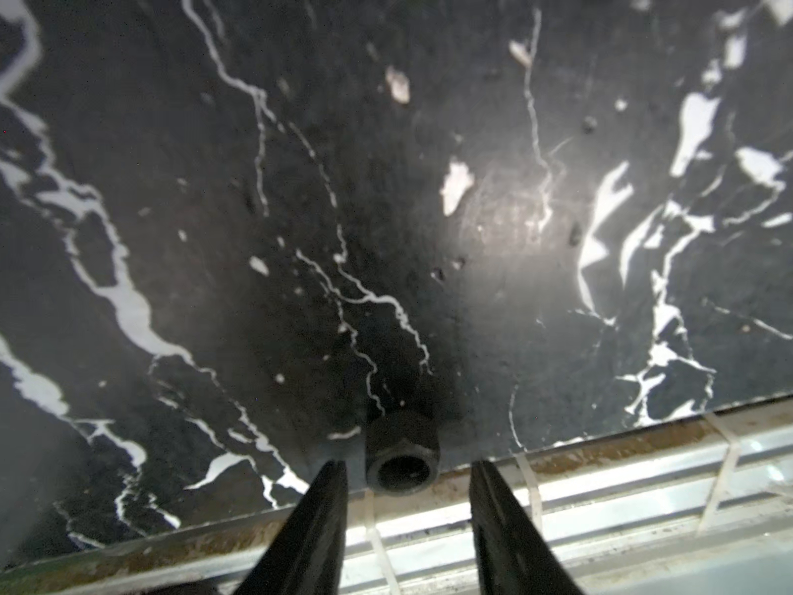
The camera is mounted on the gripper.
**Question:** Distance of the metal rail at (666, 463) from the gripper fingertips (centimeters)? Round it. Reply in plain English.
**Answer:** Close to 10 cm.

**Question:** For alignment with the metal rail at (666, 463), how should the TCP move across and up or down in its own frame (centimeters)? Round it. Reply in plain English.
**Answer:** In the end effector's frame, pointing the fingers straight at the metal rail at (666, 463) calls for a shift of 9 cm right and 2 cm down.

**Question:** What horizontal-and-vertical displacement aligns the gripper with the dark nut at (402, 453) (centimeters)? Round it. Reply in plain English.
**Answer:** 0 cm left and 1 cm up, then it's aligned.

